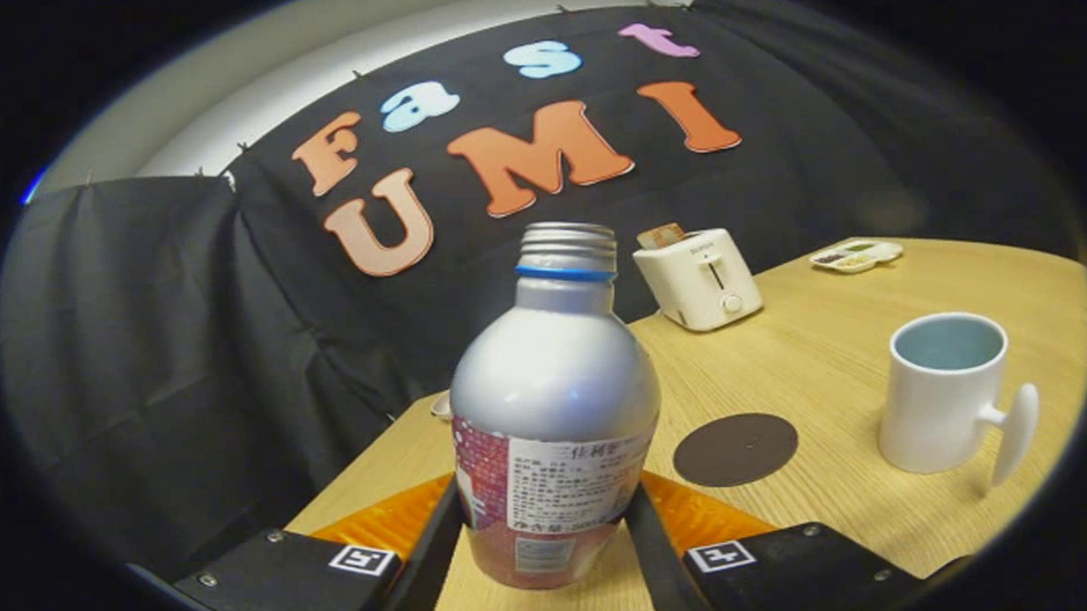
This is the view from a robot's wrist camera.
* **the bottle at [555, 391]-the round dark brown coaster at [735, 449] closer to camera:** the bottle
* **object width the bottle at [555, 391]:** 6.1 centimeters
